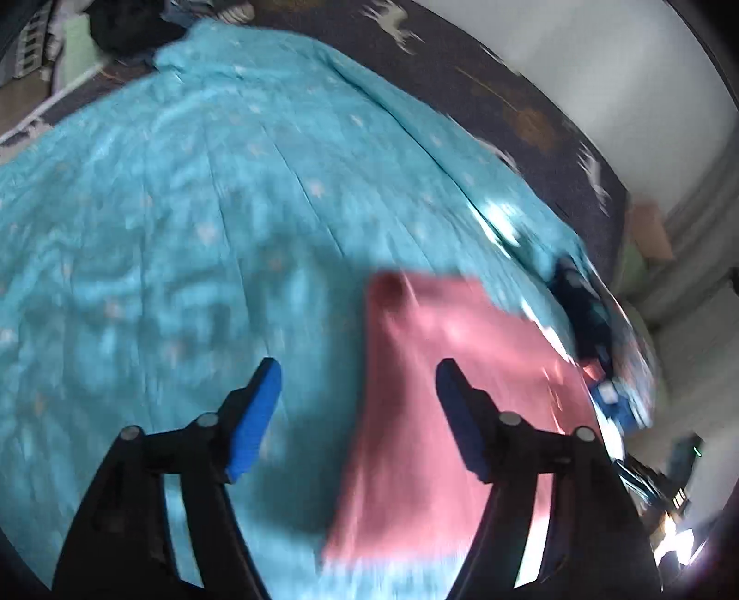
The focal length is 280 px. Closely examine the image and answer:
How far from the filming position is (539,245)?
24.40 inches

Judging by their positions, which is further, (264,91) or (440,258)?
(264,91)

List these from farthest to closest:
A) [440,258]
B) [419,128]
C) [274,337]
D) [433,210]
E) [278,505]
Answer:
[419,128] → [433,210] → [440,258] → [274,337] → [278,505]

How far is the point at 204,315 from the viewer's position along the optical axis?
18.0cm

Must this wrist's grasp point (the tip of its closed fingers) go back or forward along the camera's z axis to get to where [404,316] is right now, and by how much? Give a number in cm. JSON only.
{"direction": "forward", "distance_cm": 6.8}

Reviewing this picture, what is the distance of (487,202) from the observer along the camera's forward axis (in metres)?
0.56

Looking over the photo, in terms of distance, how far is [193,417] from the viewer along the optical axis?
13.2 centimetres

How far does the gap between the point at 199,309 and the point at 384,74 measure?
0.72 m

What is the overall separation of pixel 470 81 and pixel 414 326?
845mm

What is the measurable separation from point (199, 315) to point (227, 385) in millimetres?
61

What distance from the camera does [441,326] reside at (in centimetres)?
21.4

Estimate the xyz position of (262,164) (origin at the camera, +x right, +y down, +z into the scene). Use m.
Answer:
(-0.113, -0.151, 0.293)

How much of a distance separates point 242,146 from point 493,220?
517mm

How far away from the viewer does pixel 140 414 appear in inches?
4.88

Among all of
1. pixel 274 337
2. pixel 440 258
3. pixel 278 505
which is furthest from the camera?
pixel 440 258

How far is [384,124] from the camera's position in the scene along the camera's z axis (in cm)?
52.1

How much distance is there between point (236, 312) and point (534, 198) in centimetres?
78.8

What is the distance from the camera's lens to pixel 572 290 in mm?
449

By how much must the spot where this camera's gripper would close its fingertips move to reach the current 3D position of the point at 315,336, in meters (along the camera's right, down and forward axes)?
(-0.029, -0.007, 0.053)

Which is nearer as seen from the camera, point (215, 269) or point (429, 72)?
point (215, 269)

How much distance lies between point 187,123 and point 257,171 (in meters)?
0.18

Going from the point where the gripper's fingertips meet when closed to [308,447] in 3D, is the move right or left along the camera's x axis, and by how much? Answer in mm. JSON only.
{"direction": "left", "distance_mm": 28}

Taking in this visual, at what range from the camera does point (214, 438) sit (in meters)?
0.07

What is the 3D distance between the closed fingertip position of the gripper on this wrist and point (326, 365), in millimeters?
49

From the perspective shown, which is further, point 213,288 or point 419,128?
point 419,128

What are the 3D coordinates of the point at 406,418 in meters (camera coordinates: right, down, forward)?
(0.027, 0.073, 0.153)

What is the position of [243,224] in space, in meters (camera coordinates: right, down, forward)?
(-0.107, -0.064, 0.242)
